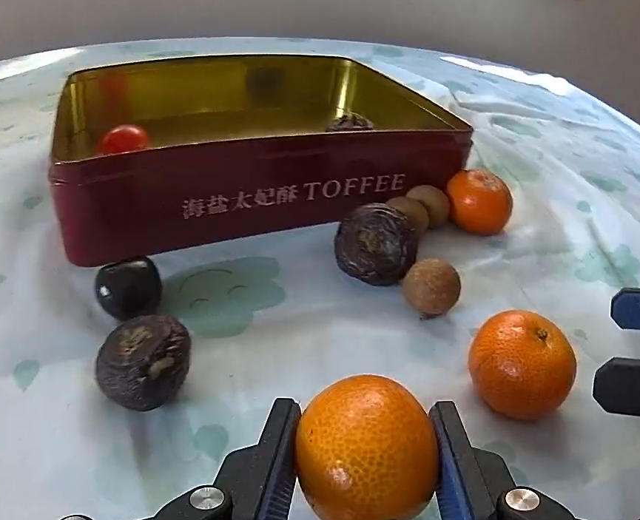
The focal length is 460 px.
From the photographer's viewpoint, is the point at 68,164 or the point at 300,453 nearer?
the point at 300,453

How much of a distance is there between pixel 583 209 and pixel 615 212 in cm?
2.6

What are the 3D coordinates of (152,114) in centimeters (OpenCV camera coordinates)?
(-13.4, -11.6, 33.1)

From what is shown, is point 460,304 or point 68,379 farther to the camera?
point 460,304

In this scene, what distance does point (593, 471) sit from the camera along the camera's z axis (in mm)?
133

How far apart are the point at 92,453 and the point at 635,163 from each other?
2.045ft

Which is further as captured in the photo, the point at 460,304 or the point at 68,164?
the point at 460,304

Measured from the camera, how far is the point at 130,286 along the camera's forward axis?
162mm

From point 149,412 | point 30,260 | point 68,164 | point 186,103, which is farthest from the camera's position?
point 186,103

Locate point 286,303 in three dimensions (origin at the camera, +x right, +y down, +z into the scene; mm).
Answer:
(-14, 18, 189)

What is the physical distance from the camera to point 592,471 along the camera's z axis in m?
0.133

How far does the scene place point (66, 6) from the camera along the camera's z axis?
0.585 meters

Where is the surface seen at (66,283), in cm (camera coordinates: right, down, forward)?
(-11.3, 0.9, 18.1)

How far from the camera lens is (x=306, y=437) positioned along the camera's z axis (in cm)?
9.9

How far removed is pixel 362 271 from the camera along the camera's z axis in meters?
0.197

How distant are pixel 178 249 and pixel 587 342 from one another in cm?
20.2

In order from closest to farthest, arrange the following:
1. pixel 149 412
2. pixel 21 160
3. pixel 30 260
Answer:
pixel 149 412
pixel 30 260
pixel 21 160

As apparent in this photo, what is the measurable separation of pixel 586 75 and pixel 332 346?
1213 mm

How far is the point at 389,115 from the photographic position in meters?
0.340

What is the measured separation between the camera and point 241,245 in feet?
0.714

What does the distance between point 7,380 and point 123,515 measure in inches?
2.83

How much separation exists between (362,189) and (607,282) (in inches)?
6.19

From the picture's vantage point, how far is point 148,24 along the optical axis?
66.0cm
